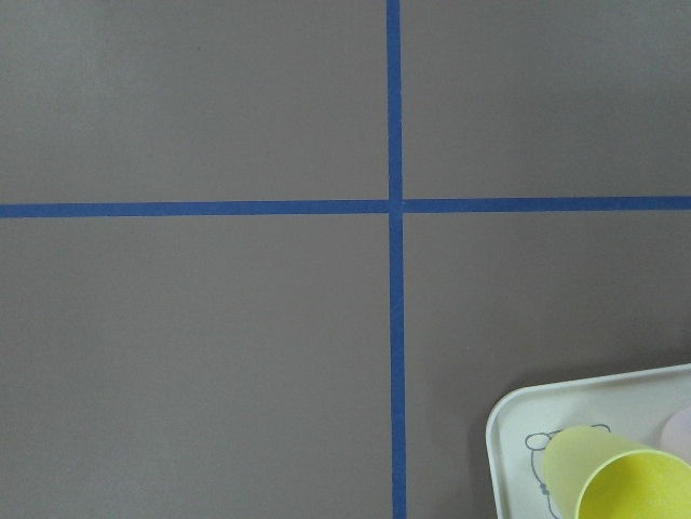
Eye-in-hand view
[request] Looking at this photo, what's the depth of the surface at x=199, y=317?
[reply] 14.3 in.
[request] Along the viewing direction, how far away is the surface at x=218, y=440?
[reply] 14.2 in.
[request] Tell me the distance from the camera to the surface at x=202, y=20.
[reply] 14.5 in.
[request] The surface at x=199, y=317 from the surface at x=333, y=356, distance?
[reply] 4.0 in.
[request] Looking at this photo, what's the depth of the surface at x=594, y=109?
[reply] 14.3 in.
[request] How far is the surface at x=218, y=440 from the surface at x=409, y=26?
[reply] 13.0 in.
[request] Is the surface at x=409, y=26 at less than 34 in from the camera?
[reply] Yes.
